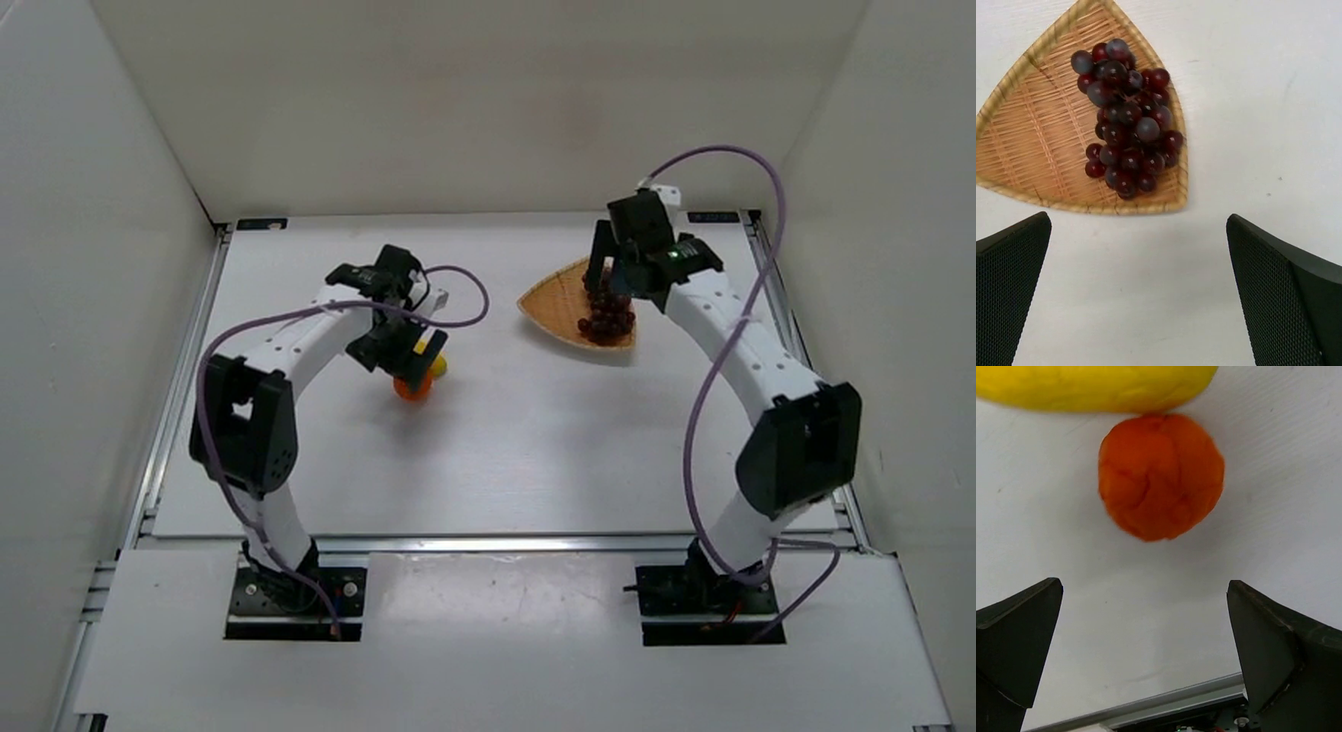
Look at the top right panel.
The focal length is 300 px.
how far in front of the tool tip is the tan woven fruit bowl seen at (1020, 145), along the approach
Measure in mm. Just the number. 147
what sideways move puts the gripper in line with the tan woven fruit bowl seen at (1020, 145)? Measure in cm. left 12.9
